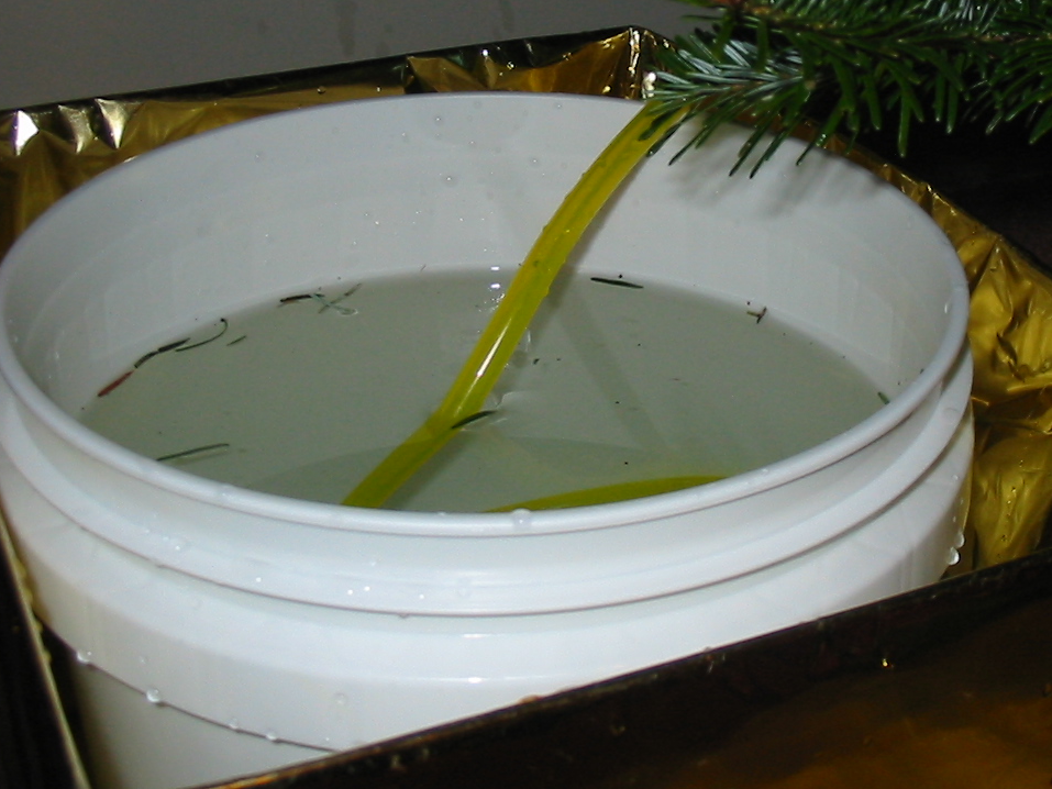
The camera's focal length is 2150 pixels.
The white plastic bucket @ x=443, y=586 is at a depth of 595 mm.
